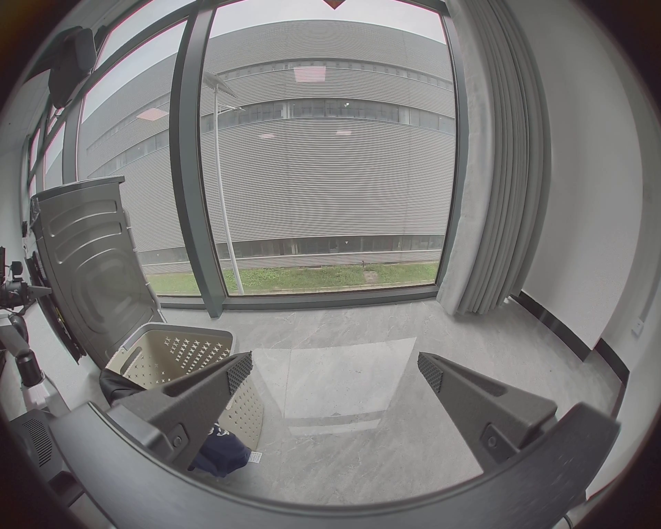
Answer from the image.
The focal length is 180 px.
**Question:** What depth does the camera see point [442, 317] at? Give it in mm.
**Answer:** It's about 928mm away.

**Question:** How do point [280, 418] and point [207, 236] compare, which is closer to the camera?
**Answer:** That's point [280, 418].

**Question:** Find the depth of point [305, 322]. Give it in mm.
**Answer:** Point [305, 322] sits about 952mm away.

